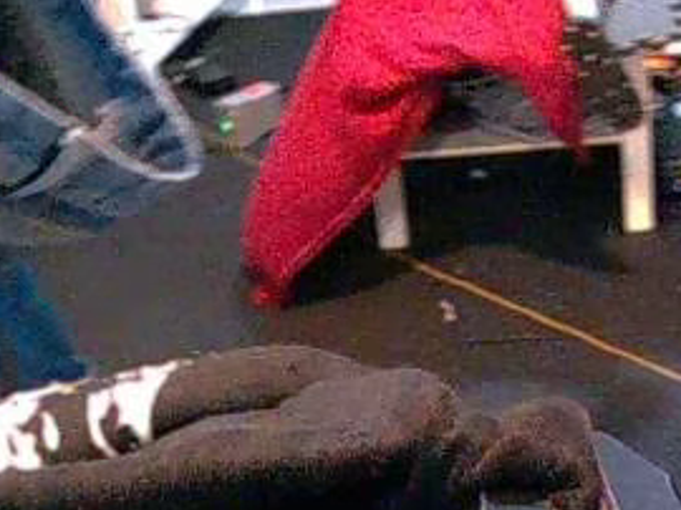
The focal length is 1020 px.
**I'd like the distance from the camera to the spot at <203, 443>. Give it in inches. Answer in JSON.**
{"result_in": 4.3}

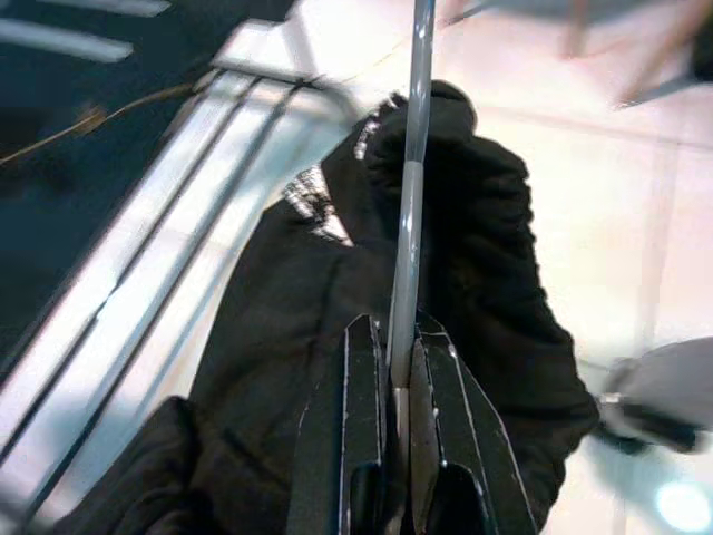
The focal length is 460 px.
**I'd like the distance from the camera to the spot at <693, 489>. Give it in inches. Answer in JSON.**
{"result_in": 27.6}

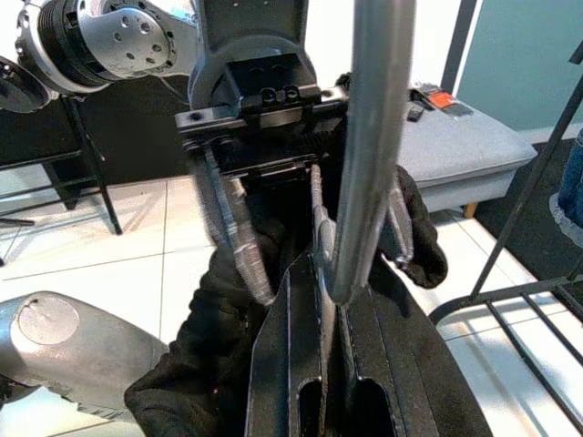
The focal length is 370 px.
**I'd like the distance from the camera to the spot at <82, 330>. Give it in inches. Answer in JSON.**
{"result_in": 14.2}

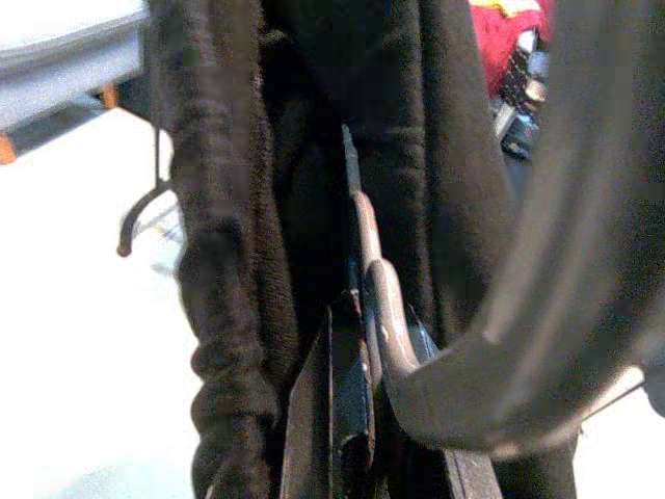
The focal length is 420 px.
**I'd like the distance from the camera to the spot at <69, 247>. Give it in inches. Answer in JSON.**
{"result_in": 35.9}

